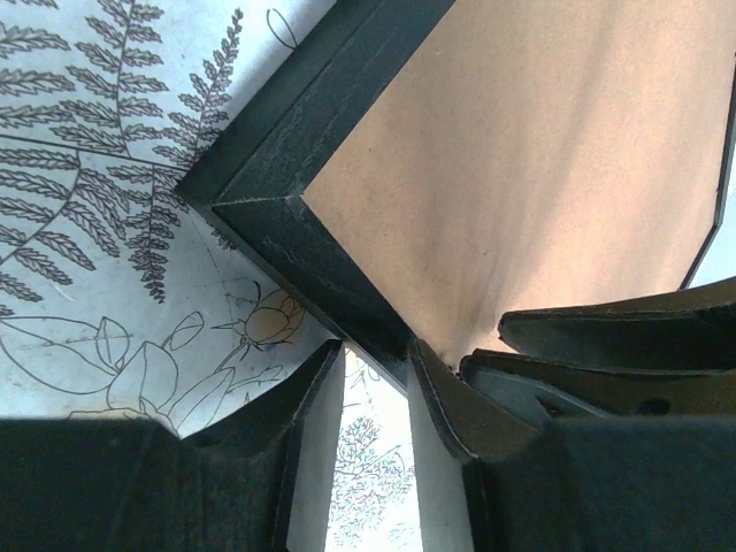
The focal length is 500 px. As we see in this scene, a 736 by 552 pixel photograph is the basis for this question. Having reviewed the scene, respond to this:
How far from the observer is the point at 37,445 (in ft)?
0.108

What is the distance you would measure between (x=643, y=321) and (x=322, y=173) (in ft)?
0.347

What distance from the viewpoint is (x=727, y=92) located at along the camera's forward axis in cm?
35.6

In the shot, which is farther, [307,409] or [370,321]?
[370,321]

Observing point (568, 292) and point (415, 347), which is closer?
point (415, 347)

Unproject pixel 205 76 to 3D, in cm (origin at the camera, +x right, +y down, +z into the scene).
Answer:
(-3.2, -3.9, 9.7)

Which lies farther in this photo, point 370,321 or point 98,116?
point 370,321

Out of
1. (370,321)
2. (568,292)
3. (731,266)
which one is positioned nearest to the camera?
(370,321)

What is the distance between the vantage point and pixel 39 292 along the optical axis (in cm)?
9.0

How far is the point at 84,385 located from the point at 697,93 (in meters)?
0.361

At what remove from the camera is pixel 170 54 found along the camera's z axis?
0.092 meters

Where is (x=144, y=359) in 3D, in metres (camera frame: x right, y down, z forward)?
(-0.049, 0.018, 0.108)

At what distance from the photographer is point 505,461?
43mm

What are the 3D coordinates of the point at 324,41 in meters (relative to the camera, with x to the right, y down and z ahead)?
(-0.009, -0.051, 0.108)

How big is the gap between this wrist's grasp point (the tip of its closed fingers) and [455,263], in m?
0.040

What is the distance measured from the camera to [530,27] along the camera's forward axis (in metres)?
0.152

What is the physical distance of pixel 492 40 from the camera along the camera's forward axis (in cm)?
14.1

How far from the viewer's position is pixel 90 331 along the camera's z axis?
0.322 feet

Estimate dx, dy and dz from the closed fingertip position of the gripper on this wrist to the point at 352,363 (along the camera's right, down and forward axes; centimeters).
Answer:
(-0.7, 0.8, 1.2)

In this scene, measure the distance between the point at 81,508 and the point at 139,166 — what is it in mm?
77

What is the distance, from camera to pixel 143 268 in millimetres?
101

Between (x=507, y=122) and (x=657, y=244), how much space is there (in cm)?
25.1

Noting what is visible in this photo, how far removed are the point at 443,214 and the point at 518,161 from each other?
0.042 metres

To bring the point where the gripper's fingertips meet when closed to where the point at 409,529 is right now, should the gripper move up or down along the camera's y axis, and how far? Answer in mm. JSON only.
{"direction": "down", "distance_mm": 101}

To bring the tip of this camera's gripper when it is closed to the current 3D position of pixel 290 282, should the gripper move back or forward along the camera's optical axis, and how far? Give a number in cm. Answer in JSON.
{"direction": "back", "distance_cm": 2.6}

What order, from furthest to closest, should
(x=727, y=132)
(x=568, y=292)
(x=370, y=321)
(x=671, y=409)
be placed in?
(x=727, y=132), (x=568, y=292), (x=370, y=321), (x=671, y=409)

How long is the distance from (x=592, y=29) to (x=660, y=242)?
0.227 meters
